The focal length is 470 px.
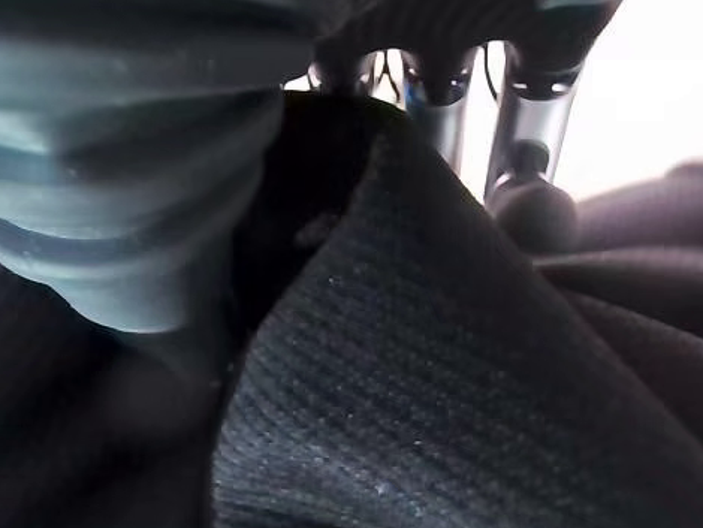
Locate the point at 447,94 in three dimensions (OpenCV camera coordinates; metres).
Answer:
(0.021, -0.035, 0.104)

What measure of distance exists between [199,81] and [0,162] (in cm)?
2.0

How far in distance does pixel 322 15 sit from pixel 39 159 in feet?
0.10

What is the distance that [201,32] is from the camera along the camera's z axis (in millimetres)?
45

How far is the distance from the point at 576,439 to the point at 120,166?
5.6 centimetres

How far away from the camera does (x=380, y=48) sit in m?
0.09

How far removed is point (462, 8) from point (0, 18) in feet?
0.21

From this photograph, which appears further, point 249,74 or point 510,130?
point 510,130

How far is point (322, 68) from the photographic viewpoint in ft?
0.28

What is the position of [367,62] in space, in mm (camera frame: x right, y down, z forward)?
(3, -35, 88)

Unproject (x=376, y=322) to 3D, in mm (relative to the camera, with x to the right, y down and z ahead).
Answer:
(3, 7, 59)

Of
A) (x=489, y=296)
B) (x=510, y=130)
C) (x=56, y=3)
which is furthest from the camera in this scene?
(x=510, y=130)

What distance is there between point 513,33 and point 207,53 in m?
0.06

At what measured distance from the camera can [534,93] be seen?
0.11m

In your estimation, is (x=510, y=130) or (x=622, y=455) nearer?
(x=622, y=455)

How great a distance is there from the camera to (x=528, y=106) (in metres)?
0.11

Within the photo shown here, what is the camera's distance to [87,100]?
0.146ft

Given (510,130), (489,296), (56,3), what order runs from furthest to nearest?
(510,130) → (489,296) → (56,3)

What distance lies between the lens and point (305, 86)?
0.09 meters

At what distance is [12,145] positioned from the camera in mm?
46

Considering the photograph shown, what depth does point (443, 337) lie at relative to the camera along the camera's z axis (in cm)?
5.7

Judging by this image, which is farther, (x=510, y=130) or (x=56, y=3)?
(x=510, y=130)

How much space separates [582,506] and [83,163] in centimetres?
6.2
